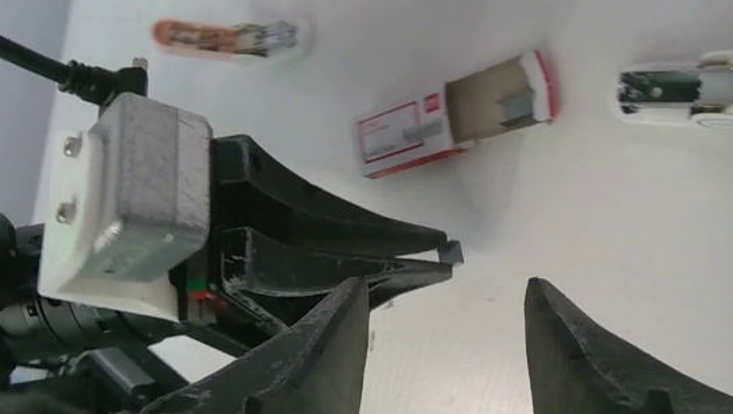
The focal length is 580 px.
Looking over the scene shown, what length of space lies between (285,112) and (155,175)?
278 mm

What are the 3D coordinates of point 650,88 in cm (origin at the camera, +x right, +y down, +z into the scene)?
(12.5, -5.3, 24.0)

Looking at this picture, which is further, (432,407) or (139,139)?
(432,407)

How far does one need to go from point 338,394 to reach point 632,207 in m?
0.20

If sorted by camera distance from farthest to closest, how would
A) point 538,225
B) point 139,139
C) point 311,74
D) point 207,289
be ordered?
point 311,74, point 538,225, point 207,289, point 139,139

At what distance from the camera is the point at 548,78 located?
0.28 metres

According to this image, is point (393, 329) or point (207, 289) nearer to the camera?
point (207, 289)

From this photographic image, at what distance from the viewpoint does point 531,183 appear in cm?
28.7

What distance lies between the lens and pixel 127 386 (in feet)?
1.81

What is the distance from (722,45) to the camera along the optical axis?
0.749ft

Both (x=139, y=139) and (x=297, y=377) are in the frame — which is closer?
(x=297, y=377)

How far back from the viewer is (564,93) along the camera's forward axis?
27.9 cm

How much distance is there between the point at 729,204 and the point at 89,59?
0.65 metres

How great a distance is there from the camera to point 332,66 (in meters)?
0.40

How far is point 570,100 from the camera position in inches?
10.86

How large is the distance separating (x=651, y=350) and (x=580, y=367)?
18.5 centimetres

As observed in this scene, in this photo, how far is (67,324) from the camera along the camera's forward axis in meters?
0.24

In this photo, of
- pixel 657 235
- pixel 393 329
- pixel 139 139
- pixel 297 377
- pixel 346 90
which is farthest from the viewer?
pixel 346 90

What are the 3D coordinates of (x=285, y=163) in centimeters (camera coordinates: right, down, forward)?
(-5.5, -3.1, 42.6)

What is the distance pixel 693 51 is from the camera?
9.30 inches

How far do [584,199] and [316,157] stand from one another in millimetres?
196

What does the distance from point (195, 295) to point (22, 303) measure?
0.250 feet

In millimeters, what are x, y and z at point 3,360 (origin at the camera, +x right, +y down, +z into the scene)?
(-140, 61, 247)
